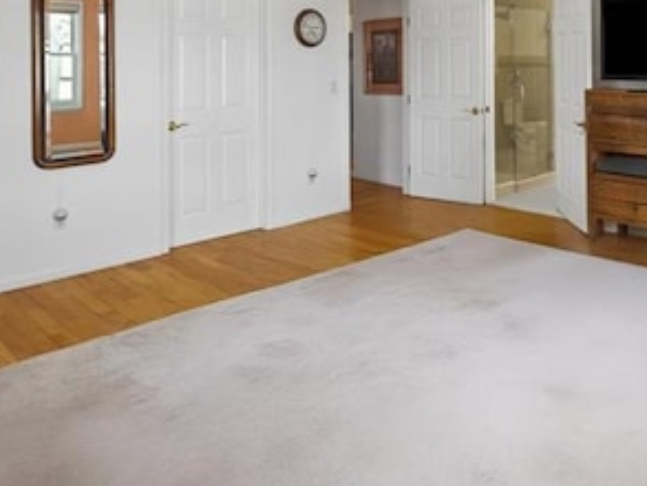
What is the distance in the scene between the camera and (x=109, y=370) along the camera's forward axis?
331cm

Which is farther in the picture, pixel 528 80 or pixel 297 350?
pixel 528 80

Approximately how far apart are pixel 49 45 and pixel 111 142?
0.73 metres

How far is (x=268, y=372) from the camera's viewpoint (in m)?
3.16

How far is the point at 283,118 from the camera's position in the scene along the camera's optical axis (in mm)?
5938

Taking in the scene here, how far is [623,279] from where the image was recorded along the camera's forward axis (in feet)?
13.5

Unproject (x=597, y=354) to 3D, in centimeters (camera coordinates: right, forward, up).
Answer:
(126, 308, -51)

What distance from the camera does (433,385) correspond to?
2904mm

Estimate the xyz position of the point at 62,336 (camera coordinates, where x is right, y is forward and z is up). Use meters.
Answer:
(-1.28, 3.80, -0.45)

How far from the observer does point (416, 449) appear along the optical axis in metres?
2.43

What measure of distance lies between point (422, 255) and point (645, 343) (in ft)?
6.50

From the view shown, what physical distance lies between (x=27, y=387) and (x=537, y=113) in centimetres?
621

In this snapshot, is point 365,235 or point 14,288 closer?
point 14,288

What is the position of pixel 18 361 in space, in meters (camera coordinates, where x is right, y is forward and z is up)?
(-1.36, 3.50, -0.52)

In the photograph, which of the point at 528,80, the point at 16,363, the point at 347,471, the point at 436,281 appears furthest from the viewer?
the point at 528,80

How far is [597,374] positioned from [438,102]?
430 centimetres

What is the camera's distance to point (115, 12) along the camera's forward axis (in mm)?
4820

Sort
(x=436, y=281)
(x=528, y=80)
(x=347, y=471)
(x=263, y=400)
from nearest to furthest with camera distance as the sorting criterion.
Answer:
(x=347, y=471), (x=263, y=400), (x=436, y=281), (x=528, y=80)

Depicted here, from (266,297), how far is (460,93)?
3304mm

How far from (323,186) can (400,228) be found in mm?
948

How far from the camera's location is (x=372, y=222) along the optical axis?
605 centimetres

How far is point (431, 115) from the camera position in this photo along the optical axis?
681 cm

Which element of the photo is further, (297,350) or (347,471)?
(297,350)
